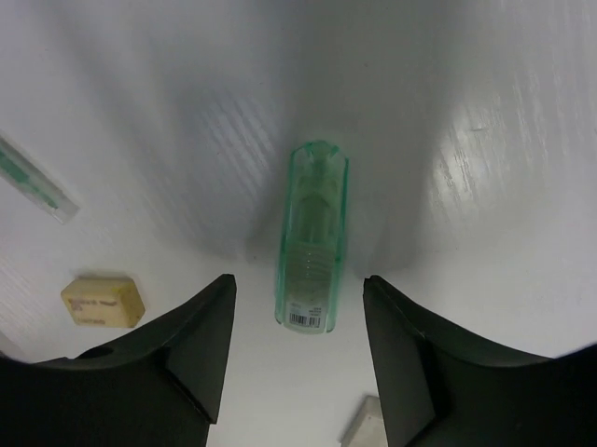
the surface at (185, 304) distance from lens (cm): 10.5
the mint-green stick at pixel (312, 247) distance from lens (cm): 13.8
the surface at (132, 51) distance from lens (cm): 12.0
the surface at (6, 309) distance from lens (cm): 20.4
the surface at (286, 175) distance from lens (cm): 13.5
the surface at (476, 286) distance from lens (cm): 14.7
the surface at (234, 159) camera depth (cm): 13.5
real distance the surface at (552, 108) to the mint-green stick at pixel (312, 247) (cm): 8.9
